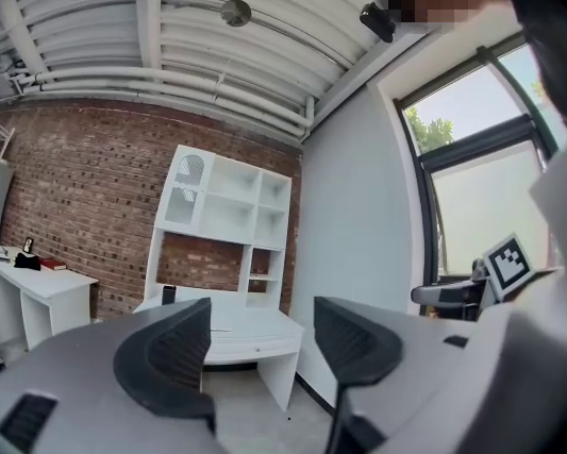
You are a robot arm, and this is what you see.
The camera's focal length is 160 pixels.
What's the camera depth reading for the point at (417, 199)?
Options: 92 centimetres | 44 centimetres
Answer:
92 centimetres
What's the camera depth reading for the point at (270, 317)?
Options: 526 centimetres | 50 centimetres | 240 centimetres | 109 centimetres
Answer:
109 centimetres
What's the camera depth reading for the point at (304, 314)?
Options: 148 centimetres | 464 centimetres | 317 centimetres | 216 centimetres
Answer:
148 centimetres
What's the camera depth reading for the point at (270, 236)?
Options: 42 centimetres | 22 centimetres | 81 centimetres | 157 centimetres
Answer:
157 centimetres
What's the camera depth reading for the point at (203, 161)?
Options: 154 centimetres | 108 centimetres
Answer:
108 centimetres
